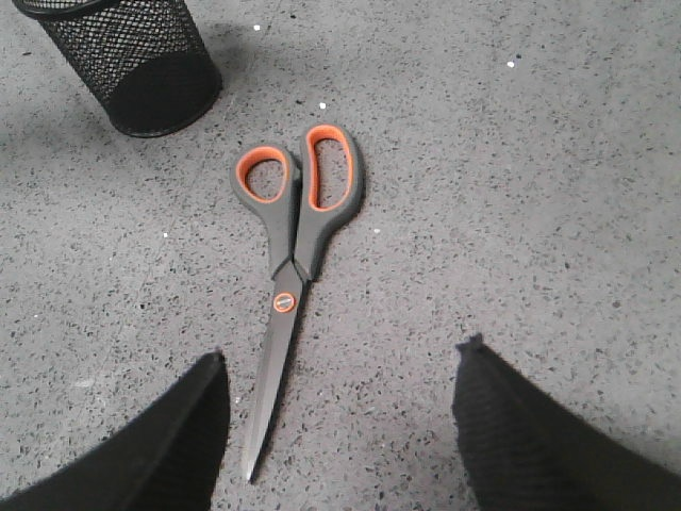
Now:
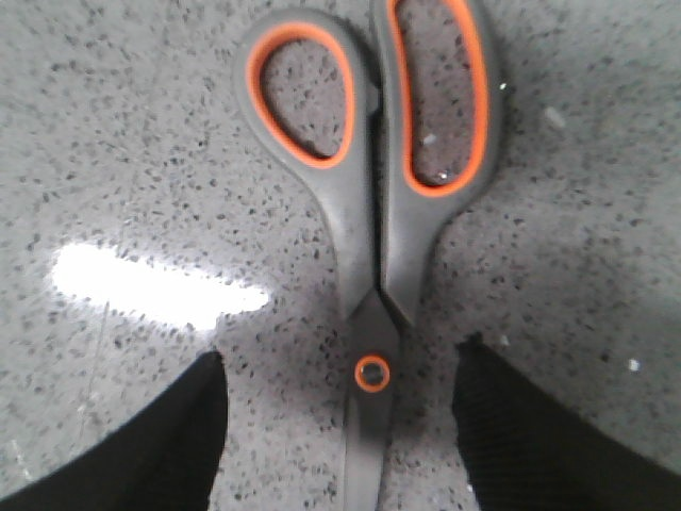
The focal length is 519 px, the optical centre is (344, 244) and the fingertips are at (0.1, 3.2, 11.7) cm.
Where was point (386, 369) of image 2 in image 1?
[292, 299]
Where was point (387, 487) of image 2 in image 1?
[290, 384]
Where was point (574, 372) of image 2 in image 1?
[410, 307]
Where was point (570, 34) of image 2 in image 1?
[401, 149]
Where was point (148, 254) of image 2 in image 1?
[171, 259]
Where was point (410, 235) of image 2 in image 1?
[310, 230]
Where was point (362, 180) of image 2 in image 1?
[287, 207]
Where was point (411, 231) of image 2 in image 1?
[310, 228]
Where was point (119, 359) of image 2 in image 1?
[141, 314]
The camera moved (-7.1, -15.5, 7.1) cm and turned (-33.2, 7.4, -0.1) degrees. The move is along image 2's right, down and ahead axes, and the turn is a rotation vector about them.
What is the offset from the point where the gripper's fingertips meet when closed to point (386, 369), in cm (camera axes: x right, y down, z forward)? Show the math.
Same point in image 1: (292, 299)
Lens distortion: small
Corrected for the turn = (292, 299) rotated by (33.2, -7.4, 0.1) degrees = (211, -25)
Shift in y = -25 − 369 = -394 px
Pixels from centre = -25 − 244 = -269 px
Depth = (focal length × move down − pixels from centre × move ahead) / shift = (519 × (-15.5) − (-269) × 7.1) / (-394) = (-8044.5 − (-1909.9)) / (-394) = -6134.6 / (-394) = 15.6 cm
Right of the camera = (x − centre x) × depth / focal length = (386 − 344) × 15.6 / 519 = 1.3 cm
Down from the camera = (y − centre y) × depth / focal length = (369 − 244) × 15.6 / 519 = 3.8 cm
Offset = (right, down, depth) − fingertips = (1.3, 3.8, 15.6) − (0.1, 3.2, 11.7) = (1.2, 0.6, 3.9) cm
Would closing now pinch that exact spot? no
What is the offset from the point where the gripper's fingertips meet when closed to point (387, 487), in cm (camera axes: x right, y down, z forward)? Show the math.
Same point in image 1: (290, 384)
Lens distortion: small
Corrected for the turn = (290, 384) rotated by (33.2, -7.4, 0.1) degrees = (218, 73)
Shift in y = 73 − 487 = -414 px
Pixels from centre = 73 − 244 = -171 px
Depth = (focal length × move down − pixels from centre × move ahead) / shift = (519 × (-15.5) − (-171) × 7.1) / (-414) = (-8044.5 − (-1214.1)) / (-414) = -6830.4 / (-414) = 16.5 cm
Right of the camera = (x − centre x) × depth / focal length = (387 − 344) × 16.5 / 519 = 1.4 cm
Down from the camera = (y − centre y) × depth / focal length = (487 − 244) × 16.5 / 519 = 7.7 cm
Offset = (right, down, depth) − fingertips = (1.4, 7.7, 16.5) − (0.1, 3.2, 11.7) = (1.3, 4.5, 4.8) cm
Would closing now pinch that exact spot? no
